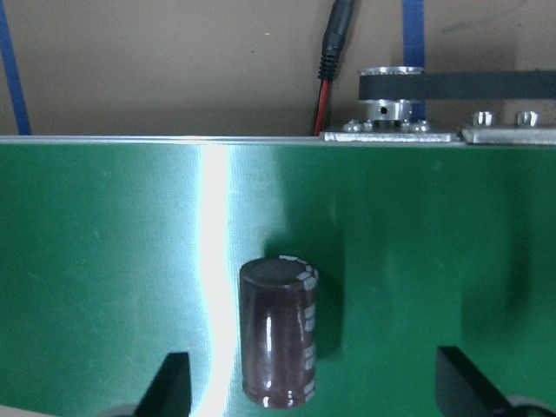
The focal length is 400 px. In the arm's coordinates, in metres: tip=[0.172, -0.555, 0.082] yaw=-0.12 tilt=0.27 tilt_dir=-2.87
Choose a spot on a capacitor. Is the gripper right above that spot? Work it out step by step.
Capacitor: at (276, 286)
Where the gripper would land: (310, 356)
Offset right in the picture ≈ -0.009 m
Offset up in the picture ≈ 0.035 m
Picture right, in the arm's axes = (cos(yaw), sin(yaw)) = (cos(-0.12), sin(-0.12)) = (0.993, -0.120)
Picture up, in the arm's axes = (-sin(yaw), cos(yaw)) = (0.120, 0.993)
Move = offset right · picture right + offset up · picture up = -0.009 · (0.993, -0.120) + 0.035 · (0.120, 0.993) = (-0.005, 0.036) m
Target = tip + move = (0.172, -0.555) + (-0.005, 0.036) = (0.167, -0.519) m
Length of the move = √((-0.005)² + 0.036²) = 0.036 m
Lined up (within 0.02 m)? 0.036 ≥ 0.02, so no
